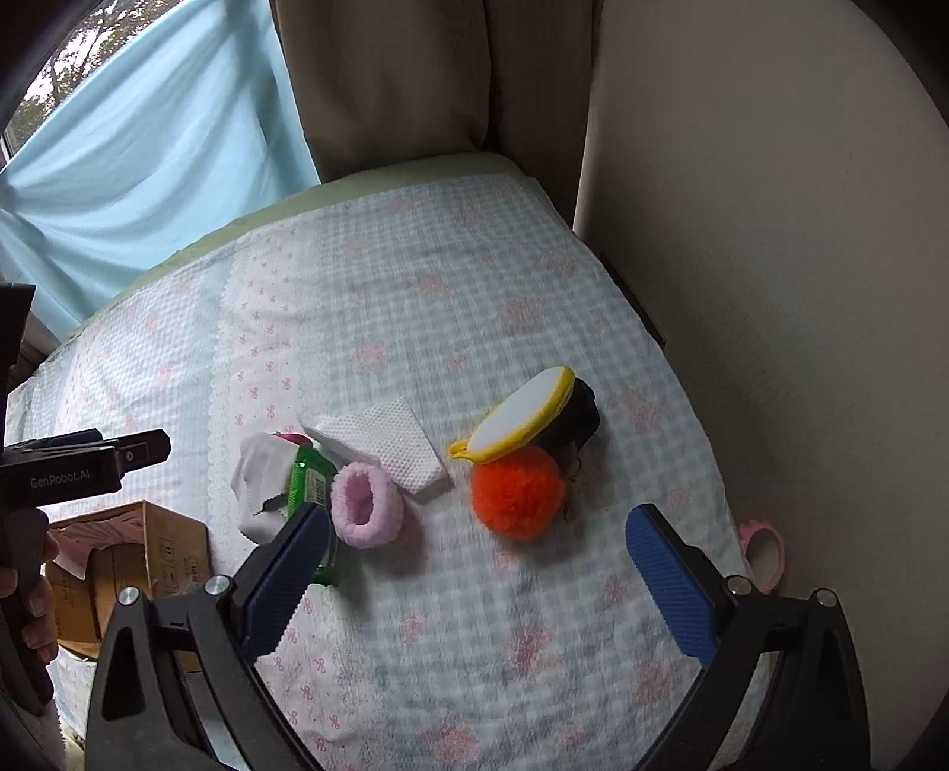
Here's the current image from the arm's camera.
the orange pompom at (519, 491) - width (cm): 7.1
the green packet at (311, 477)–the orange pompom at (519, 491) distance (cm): 16.6
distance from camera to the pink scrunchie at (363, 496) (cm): 28.8
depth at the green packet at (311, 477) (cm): 27.3
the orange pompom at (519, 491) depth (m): 0.255
